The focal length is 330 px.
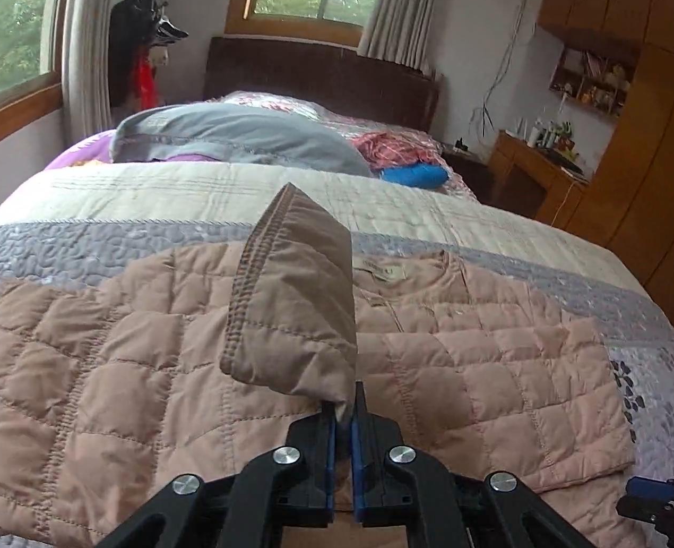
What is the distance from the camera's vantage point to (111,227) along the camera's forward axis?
0.34 m

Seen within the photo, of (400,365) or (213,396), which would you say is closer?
(213,396)

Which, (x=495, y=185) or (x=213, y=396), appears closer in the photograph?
(x=213, y=396)

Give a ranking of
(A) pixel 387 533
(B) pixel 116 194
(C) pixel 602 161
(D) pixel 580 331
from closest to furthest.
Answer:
(A) pixel 387 533 → (D) pixel 580 331 → (B) pixel 116 194 → (C) pixel 602 161

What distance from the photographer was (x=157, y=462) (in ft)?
0.49

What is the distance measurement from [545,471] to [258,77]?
262.8 cm

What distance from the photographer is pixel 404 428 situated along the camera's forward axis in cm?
19.0

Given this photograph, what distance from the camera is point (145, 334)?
223mm

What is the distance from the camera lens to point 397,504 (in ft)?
0.19

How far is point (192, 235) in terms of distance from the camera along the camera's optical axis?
34.9cm

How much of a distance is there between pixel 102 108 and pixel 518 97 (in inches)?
124.00

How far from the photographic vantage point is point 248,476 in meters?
0.06

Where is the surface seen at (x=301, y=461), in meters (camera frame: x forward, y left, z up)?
(0.069, 0.009, -0.045)

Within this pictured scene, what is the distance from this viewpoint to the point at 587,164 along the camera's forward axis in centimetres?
209.3

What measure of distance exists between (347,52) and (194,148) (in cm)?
193.1

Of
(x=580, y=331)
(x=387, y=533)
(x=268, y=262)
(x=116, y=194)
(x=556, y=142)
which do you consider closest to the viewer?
(x=268, y=262)

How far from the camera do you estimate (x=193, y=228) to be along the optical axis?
1.185ft

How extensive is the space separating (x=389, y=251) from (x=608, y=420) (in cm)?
31.9

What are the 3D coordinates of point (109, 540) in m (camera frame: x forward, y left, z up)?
(0.037, 0.049, -0.053)

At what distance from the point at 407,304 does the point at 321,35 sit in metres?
2.52

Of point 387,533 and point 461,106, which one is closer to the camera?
point 387,533

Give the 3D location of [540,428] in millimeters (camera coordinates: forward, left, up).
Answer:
(206, -167, -122)

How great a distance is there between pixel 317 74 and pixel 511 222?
2.14m
